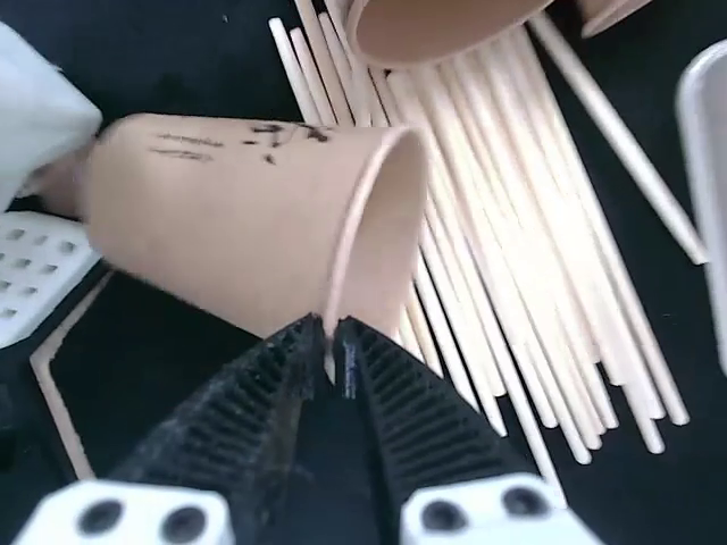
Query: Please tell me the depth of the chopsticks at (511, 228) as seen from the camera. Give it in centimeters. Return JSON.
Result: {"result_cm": 20.7}
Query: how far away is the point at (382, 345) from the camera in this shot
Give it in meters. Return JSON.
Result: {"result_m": 0.120}
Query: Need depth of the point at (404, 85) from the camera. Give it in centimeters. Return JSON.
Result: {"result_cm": 19.8}
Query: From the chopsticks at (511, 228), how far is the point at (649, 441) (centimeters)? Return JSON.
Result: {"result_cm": 11.3}
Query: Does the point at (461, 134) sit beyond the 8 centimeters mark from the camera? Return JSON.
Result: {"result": true}
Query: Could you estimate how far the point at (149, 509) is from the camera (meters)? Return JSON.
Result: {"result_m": 0.075}
